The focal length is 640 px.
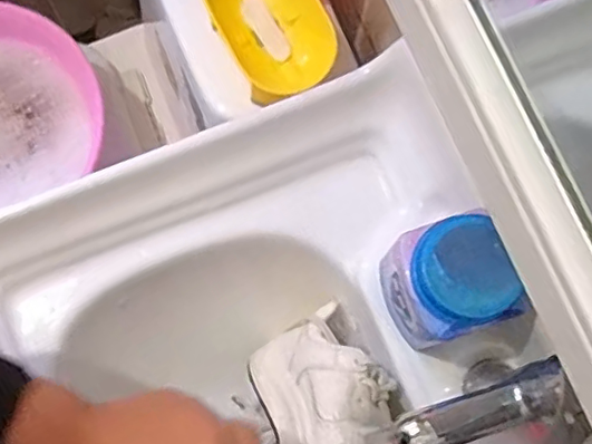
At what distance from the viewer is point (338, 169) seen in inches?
23.53

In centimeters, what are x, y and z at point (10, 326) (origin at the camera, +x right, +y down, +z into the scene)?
(-26.5, 9.7, 56.2)

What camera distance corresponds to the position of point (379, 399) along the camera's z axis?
52.6 cm

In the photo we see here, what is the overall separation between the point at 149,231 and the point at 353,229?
18.7cm

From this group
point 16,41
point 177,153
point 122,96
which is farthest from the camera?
point 122,96

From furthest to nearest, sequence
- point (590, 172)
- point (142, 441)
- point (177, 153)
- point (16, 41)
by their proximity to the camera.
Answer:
point (16, 41) > point (590, 172) > point (177, 153) > point (142, 441)

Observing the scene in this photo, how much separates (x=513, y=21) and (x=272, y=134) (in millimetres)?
260

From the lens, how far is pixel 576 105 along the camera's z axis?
665mm

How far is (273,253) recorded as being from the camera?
59.5cm

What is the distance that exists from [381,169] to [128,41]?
0.615m

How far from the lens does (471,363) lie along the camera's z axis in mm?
549

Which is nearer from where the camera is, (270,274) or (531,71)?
(270,274)

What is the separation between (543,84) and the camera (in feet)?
2.184

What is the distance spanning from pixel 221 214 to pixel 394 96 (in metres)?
0.185

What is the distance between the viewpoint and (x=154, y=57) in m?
1.058

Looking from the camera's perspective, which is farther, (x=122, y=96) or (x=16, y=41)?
(x=122, y=96)

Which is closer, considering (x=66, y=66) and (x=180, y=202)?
(x=180, y=202)

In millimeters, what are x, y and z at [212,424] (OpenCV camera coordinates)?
(-51, 122, 369)

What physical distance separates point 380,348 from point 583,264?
1.007 feet

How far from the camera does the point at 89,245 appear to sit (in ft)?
1.857

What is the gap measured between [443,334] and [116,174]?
1.000 ft

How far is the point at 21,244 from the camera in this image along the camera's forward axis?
1.804 ft

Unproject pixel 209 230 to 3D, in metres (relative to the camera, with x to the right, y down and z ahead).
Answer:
(-0.082, 0.010, 0.584)
